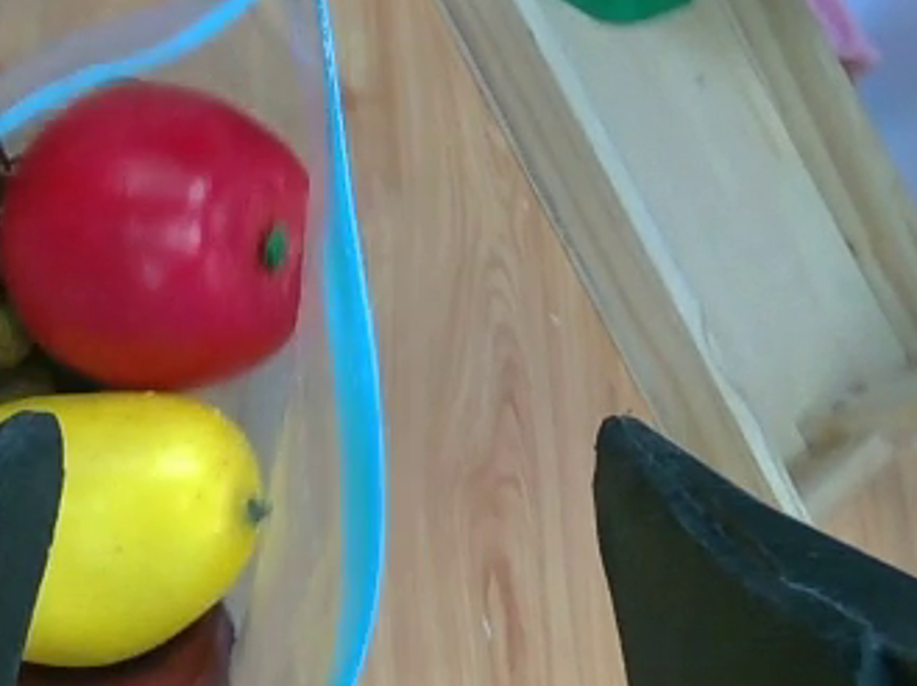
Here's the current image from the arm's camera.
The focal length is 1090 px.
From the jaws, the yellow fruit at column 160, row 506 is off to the left as seen in the photo.
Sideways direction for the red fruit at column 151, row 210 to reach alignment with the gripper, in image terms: right.
